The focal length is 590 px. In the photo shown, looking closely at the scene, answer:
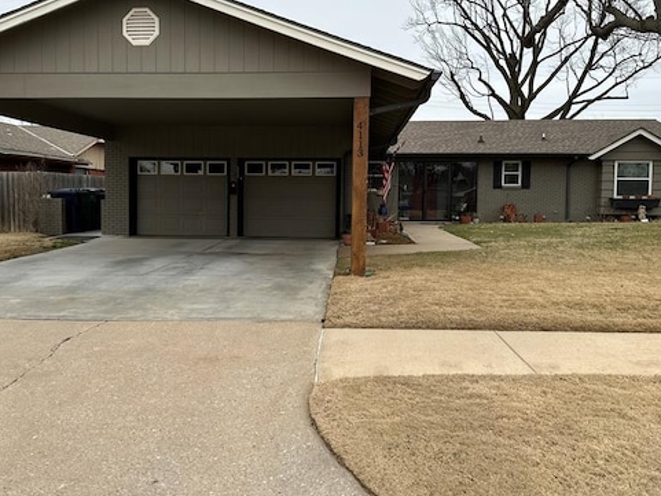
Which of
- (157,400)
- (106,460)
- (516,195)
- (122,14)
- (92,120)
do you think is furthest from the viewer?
(516,195)

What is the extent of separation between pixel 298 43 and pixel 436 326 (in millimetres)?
4747

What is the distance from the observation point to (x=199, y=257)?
1149 centimetres

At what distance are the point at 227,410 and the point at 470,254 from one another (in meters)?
8.26

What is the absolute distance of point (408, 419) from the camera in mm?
3692

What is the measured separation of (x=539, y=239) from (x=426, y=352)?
9.88 metres

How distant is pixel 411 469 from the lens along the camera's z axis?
311cm

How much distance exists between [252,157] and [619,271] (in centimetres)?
923

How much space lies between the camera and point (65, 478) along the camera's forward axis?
3.01 metres

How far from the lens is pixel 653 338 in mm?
5817

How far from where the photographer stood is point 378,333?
19.4 feet

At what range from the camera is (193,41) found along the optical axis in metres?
8.57

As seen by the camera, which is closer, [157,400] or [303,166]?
[157,400]

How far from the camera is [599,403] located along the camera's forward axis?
4.03 metres

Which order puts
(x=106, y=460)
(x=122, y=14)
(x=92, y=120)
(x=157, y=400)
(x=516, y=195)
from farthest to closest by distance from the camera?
1. (x=516, y=195)
2. (x=92, y=120)
3. (x=122, y=14)
4. (x=157, y=400)
5. (x=106, y=460)

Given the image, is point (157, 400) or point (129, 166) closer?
point (157, 400)

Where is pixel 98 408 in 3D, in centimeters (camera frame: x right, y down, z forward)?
(-154, 107, 391)

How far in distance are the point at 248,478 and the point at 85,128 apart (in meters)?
13.0

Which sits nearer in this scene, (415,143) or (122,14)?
(122,14)

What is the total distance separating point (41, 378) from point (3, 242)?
10723 millimetres

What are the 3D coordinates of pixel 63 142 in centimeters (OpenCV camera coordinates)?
(-1254, -497, 2699)

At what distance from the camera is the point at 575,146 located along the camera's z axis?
21.5 meters

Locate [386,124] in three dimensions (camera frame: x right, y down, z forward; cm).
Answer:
(122, -270, 1295)
